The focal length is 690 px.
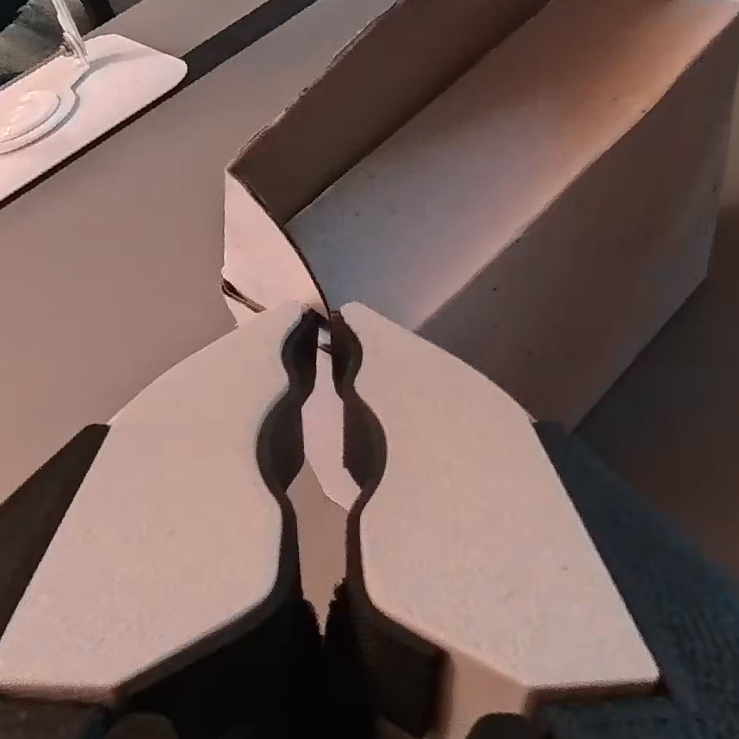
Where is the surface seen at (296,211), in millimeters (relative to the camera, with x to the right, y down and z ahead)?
(-19, -38, 166)

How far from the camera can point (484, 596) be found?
73 mm

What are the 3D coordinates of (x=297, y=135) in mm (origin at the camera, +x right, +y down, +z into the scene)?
(-16, -50, 148)

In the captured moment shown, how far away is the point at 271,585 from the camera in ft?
0.237

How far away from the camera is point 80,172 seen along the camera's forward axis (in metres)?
0.437

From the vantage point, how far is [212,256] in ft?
1.143

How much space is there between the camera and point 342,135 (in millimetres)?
162

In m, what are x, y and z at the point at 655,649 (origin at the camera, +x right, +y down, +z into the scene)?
(0.027, 0.027, 0.069)

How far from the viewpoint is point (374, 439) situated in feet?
0.317

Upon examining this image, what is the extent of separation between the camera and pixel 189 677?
6.4 cm

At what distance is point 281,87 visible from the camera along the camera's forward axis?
17.47 inches

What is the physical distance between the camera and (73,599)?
0.069 meters
